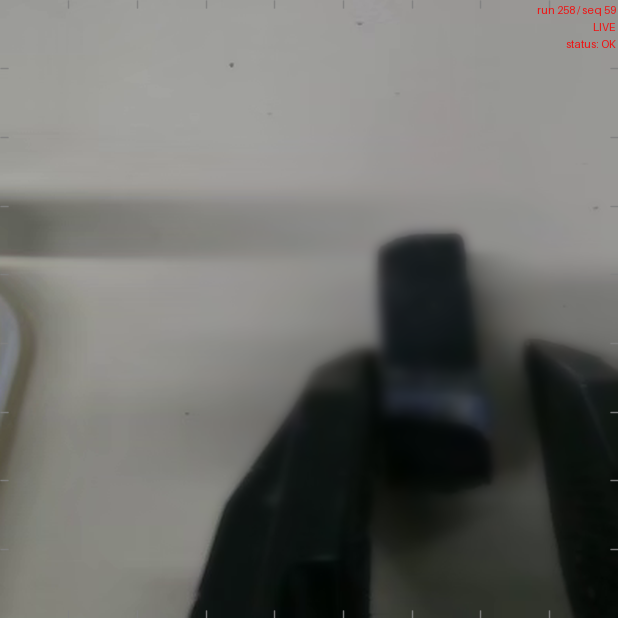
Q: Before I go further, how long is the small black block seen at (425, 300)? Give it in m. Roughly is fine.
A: ~0.04 m
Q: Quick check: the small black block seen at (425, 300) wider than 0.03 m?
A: no
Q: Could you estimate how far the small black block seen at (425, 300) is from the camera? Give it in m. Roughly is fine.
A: ~0.09 m
